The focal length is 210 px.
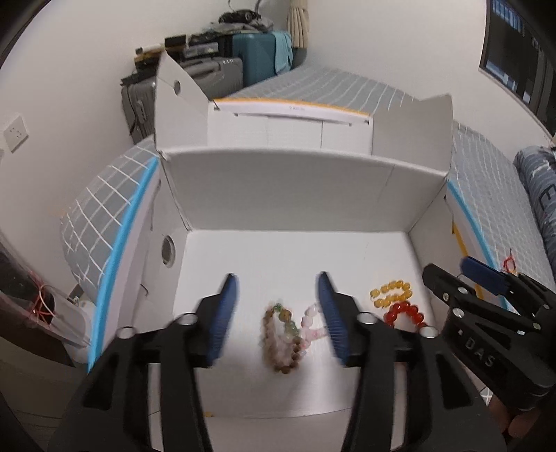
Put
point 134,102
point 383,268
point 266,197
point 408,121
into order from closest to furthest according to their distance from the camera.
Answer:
point 266,197 < point 383,268 < point 408,121 < point 134,102

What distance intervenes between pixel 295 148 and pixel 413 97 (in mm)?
1129

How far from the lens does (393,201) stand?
0.23m

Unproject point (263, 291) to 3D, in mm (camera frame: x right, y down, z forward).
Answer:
(-14, 69, 224)

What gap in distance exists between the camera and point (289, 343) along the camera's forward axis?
0.19 metres

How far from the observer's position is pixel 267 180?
0.21 metres

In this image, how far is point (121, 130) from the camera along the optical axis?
1.988ft

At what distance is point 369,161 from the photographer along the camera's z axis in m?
0.19

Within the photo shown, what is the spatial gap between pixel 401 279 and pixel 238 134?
1.205ft

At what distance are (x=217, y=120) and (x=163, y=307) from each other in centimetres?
34.1

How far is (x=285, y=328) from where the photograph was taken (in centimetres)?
19.6

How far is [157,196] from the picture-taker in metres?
0.17

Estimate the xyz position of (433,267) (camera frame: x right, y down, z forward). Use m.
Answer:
(0.118, 0.029, 0.127)

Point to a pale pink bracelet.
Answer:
(313, 323)

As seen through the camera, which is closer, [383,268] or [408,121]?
[383,268]

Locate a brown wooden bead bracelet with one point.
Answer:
(278, 337)

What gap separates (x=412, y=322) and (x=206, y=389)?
0.797 ft

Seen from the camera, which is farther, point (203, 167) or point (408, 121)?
point (408, 121)

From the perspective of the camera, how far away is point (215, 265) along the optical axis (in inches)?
9.38

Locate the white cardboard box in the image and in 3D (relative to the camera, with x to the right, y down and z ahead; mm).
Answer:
(295, 195), at (21, -35, 225)
